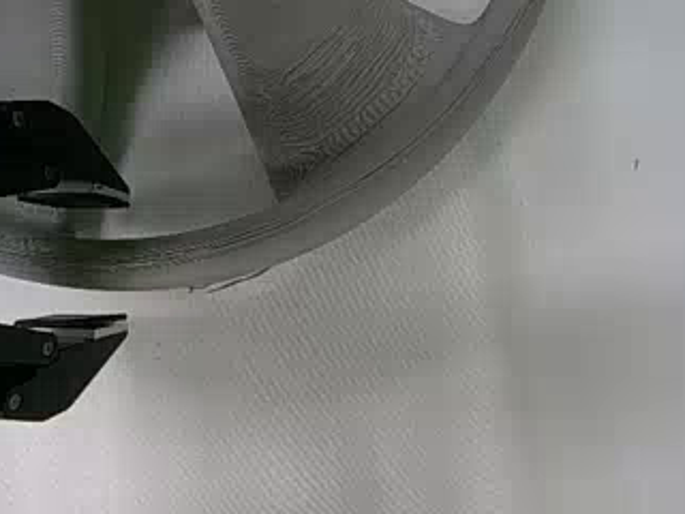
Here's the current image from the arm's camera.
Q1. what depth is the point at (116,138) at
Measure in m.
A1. 0.179

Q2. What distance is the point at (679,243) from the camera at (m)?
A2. 0.185

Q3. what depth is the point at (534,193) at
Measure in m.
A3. 0.185

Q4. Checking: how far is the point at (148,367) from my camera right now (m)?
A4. 0.178

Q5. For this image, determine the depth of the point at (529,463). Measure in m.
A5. 0.180

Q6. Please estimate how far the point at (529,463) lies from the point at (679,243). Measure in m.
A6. 0.103

